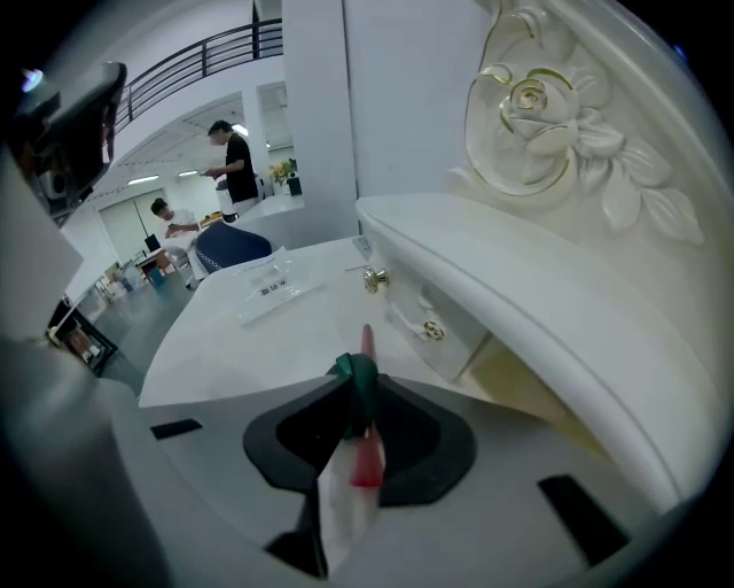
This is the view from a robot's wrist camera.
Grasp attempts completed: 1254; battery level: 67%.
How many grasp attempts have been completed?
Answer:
A total of 1254 grasp attempts have been completed.
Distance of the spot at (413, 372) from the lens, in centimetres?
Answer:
12.5
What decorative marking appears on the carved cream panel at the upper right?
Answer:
The panel bears a raised rose and leaf design with gold-coloured accents.
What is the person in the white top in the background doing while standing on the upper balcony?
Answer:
That person is seated on the lower level.
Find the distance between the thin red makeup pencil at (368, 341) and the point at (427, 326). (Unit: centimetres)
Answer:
6.0
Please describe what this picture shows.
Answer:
A fisheye view shows a black-fingered gripper holding a slender red and green item over a white table with small drawers and ornate carving, while two people are visible in the room behind.
